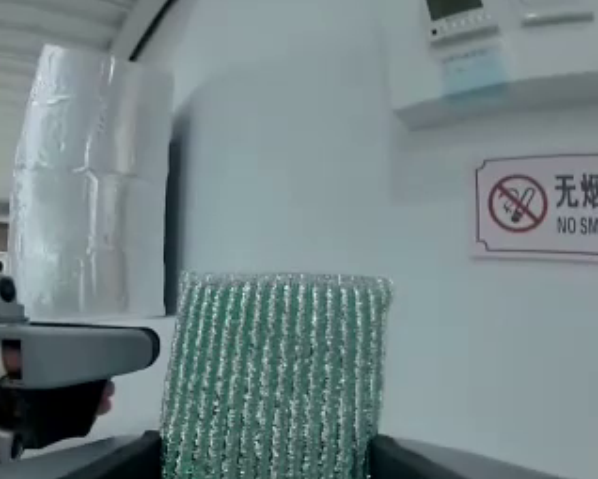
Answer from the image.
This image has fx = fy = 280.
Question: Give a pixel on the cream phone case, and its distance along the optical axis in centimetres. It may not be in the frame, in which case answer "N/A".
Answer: N/A

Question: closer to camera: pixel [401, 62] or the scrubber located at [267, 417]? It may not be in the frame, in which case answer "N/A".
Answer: scrubber located at [267, 417]

